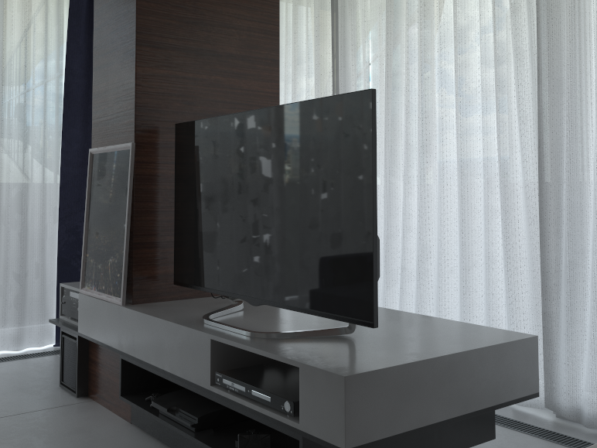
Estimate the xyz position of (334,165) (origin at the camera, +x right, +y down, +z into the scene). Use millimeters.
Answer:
(113, -183, 2145)

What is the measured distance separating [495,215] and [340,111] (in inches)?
58.2

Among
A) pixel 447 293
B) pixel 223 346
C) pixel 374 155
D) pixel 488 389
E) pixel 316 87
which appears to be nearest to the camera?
pixel 374 155

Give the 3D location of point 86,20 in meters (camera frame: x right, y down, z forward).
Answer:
(-1.44, -1.38, 4.49)

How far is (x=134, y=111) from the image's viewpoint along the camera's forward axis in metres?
2.95

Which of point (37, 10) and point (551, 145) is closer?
point (551, 145)

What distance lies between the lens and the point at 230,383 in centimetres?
227

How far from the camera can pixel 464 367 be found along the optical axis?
6.99 ft

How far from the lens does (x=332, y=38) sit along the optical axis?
415 centimetres

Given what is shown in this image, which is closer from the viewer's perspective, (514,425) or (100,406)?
(514,425)

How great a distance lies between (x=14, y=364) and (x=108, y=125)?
1.69 meters

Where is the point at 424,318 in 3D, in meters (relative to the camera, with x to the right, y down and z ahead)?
(0.48, 0.36, 2.69)

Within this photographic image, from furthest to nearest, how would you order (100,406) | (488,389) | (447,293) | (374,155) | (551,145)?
(447,293)
(100,406)
(551,145)
(488,389)
(374,155)

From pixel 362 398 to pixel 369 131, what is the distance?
750mm

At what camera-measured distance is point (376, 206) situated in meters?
2.02

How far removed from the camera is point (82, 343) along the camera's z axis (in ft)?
11.0

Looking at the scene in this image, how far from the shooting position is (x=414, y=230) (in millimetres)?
3745

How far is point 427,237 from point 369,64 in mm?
1068

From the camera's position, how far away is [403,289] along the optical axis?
3770 millimetres

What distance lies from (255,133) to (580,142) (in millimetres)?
1411

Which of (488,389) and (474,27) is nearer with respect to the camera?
(488,389)

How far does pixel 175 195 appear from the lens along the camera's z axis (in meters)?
2.98

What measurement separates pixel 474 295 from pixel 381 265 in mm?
656
